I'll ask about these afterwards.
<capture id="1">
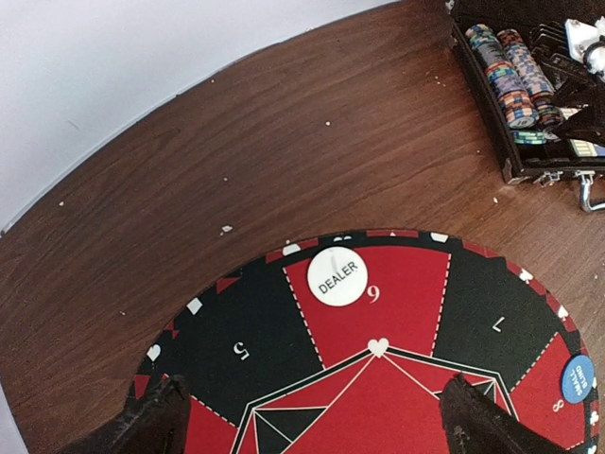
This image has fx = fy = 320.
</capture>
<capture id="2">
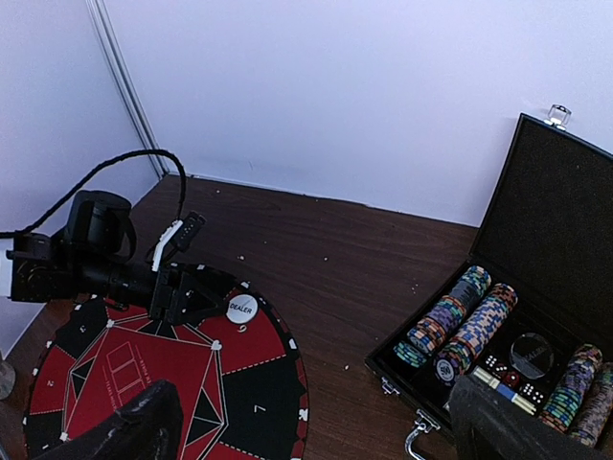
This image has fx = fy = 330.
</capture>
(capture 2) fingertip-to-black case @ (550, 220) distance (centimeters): 37.1
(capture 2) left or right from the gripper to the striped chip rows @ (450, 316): right
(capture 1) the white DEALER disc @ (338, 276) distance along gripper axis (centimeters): 15.1
